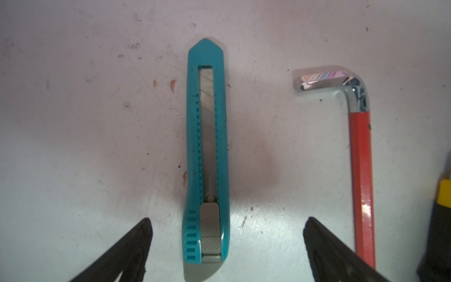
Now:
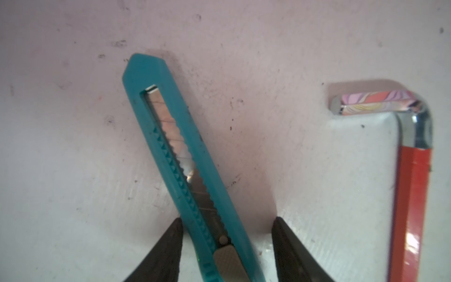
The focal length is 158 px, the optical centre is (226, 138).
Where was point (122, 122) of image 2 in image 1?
[137, 106]
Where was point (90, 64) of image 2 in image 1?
[111, 62]
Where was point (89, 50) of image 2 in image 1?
[111, 51]
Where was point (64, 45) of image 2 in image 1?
[91, 48]
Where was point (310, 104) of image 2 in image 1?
[281, 85]
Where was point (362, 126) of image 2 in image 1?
[320, 100]
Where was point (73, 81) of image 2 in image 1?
[98, 76]
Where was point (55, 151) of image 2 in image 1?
[81, 132]
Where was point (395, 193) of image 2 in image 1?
[350, 151]
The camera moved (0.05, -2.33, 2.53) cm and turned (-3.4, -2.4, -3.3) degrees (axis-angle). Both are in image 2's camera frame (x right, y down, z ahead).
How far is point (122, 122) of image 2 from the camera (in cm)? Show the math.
In image 1: (137, 106)
Lens distortion: small
Corrected for the turn = (137, 106) rotated by (3.4, 2.4, 3.3) degrees = (147, 92)
Disparity in y = 92 - 122 = -30 px
Pixels from centre = 92 - 138 = -46 px
Depth = (focal length × move down - pixels from centre × move ahead) / disparity = (158 × (-2.33) - (-46) × 2.53) / (-30) = (-368.14 - (-116.38)) / (-30) = -251.76 / (-30) = 8.4 cm
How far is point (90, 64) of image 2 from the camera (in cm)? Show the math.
In image 1: (111, 62)
Lens distortion: small
Corrected for the turn = (111, 62) rotated by (3.4, 2.4, 3.3) degrees = (122, 46)
Disparity in x = 122 - 90 = 32 px
Pixels from centre = 122 - 226 = -104 px
Depth = (focal length × move right - pixels from centre × move ahead) / disparity = (158 × 0.05 - (-104) × 2.53) / 32 = (7.9 - (-263.12)) / 32 = 271.02 / 32 = 8.5 cm
